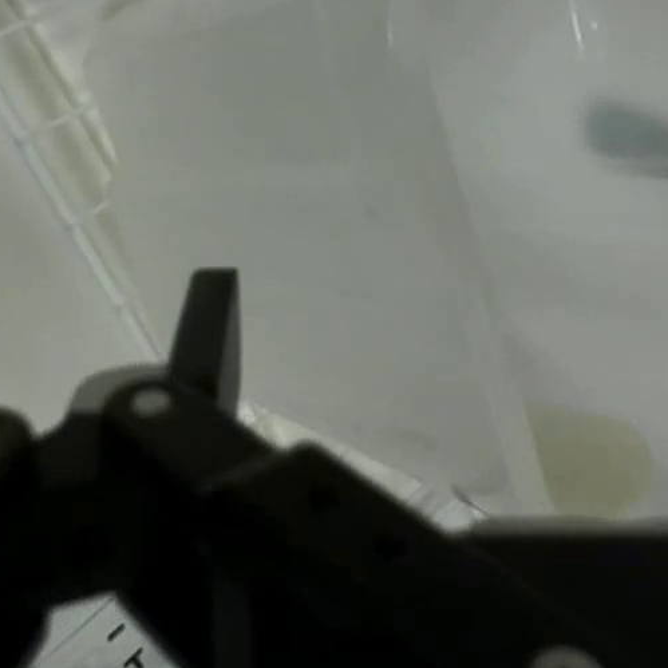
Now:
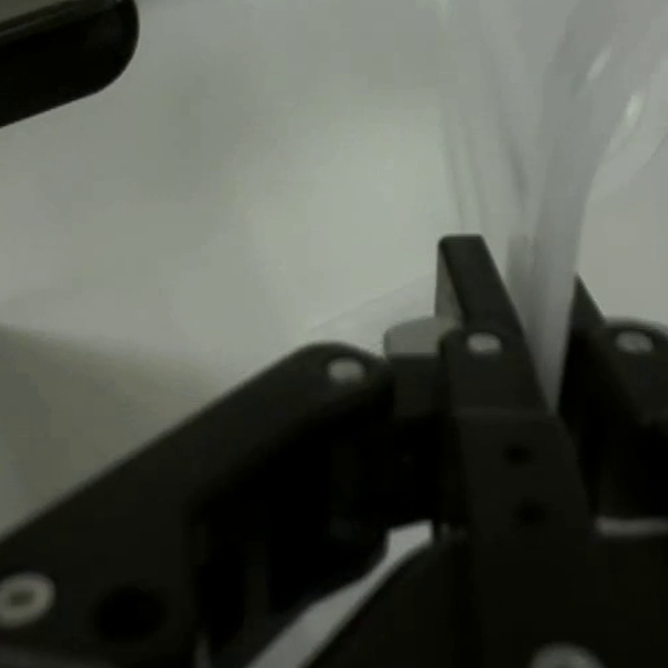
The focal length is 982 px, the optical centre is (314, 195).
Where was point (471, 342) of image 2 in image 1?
on the gripper
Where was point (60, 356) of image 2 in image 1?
out of view
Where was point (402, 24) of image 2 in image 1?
out of view
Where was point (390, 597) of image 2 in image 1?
on the gripper
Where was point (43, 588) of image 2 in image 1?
on the gripper
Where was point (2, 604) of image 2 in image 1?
on the gripper
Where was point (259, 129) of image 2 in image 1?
out of view
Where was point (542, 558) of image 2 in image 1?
on the gripper
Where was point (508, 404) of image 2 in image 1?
on the gripper
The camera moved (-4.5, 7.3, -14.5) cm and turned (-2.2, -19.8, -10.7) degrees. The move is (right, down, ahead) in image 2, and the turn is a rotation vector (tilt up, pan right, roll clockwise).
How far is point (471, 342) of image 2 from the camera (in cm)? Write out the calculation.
Same point in image 1: it moves with the camera, so can't triangulate
Depth by eye ≈ 12.8 cm
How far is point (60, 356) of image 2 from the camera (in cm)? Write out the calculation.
Same point in image 1: out of view, so can't triangulate
Depth by eye ≈ 49.1 cm
